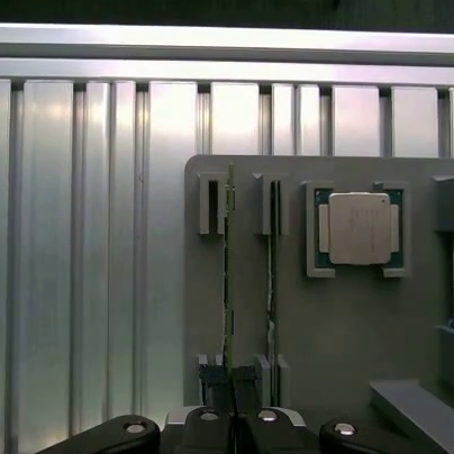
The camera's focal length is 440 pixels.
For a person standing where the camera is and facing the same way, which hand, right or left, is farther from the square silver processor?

left

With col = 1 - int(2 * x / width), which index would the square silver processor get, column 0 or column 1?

column 0

